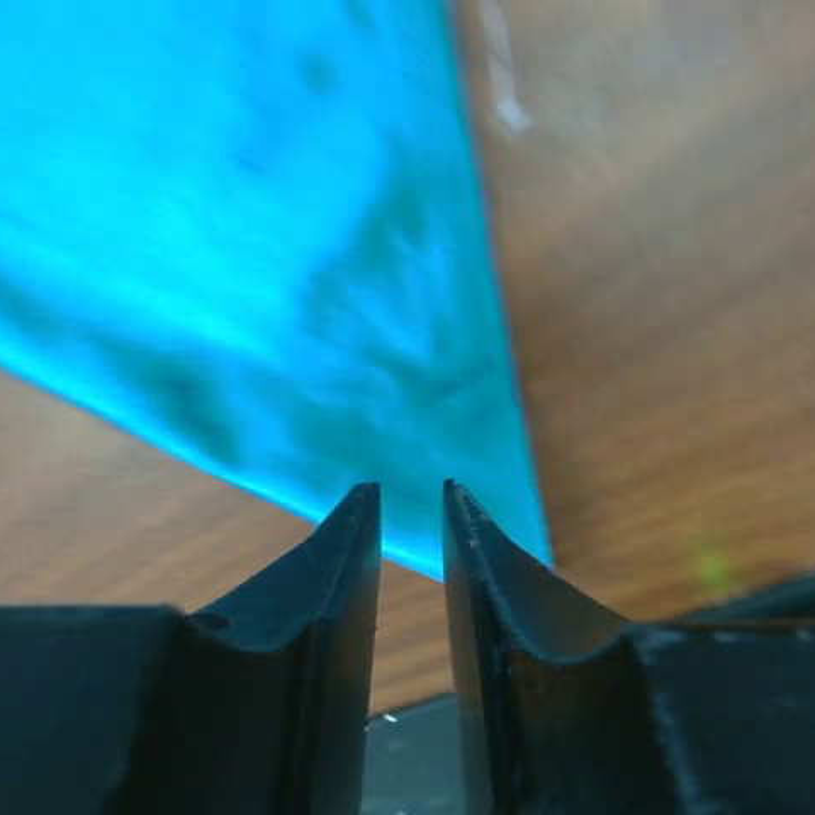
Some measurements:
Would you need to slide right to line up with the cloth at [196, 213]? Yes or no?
no
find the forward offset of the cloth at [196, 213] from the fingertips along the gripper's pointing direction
about 4.4 cm
